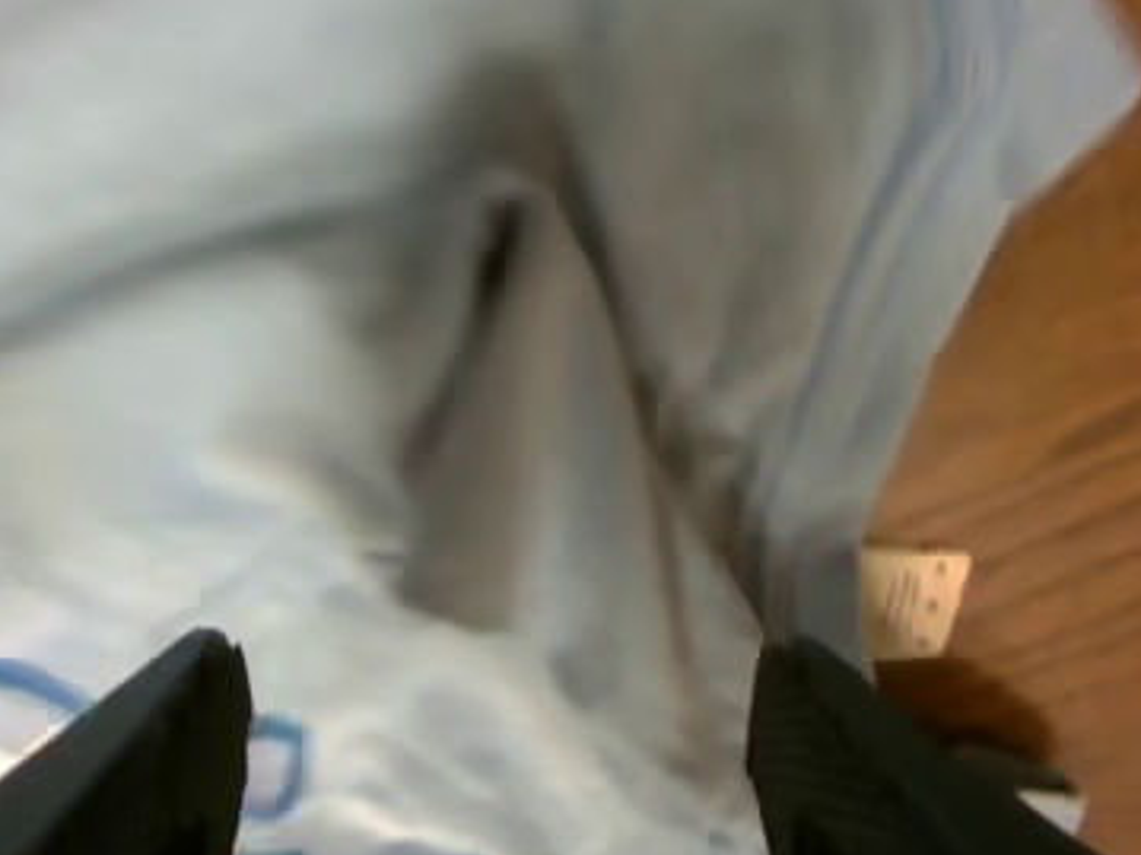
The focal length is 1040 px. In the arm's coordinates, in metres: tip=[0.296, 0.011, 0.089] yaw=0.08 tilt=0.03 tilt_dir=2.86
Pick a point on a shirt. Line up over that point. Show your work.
Shirt: pixel (506, 348)
Going straight down, the gripper lands at: (515, 288)
Offset right in the picture ≈ -0.002 m
Offset up in the picture ≈ -0.012 m
Picture right, in the arm's axes = (cos(yaw), sin(yaw)) = (cos(0.08), sin(0.08)) = (0.997, 0.080)
Picture up, in the arm's axes = (-sin(yaw), cos(yaw)) = (-0.080, 0.997)
Move = offset right × picture right + offset up × picture up = -0.002 × (0.997, 0.080) + (-0.012) × (-0.080, 0.997) = (-0.001, -0.012) m
New position = tip + move = (0.296, 0.011) + (-0.001, -0.012) = (0.295, -0.001) m
Length of the move = √((-0.001)² + (-0.012)²) = 0.012 m
Lined up before moving (within 0.02 m)? 0.012 < 0.02, so yes
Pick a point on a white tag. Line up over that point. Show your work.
White tag: pixel (923, 602)
Going straight down, the gripper lands at: (515, 288)
Offset right in the picture ≈ 0.082 m
Offset up in the picture ≈ -0.067 m
Picture right, in the arm's axes = (cos(yaw), sin(yaw)) = (cos(0.08), sin(0.08)) = (0.997, 0.080)
Picture up, in the arm's axes = (-sin(yaw), cos(yaw)) = (-0.080, 0.997)
Move = offset right × picture right + offset up × picture up = 0.082 × (0.997, 0.080) + (-0.067) × (-0.080, 0.997) = (0.087, -0.060) m
New position = tip + move = (0.296, 0.011) + (0.087, -0.060) = (0.383, -0.049) m
Length of the move = √(0.087² + (-0.060)²) = 0.106 m
Lined up before moving (within 0.02 m)? 0.106 ≥ 0.02, so no
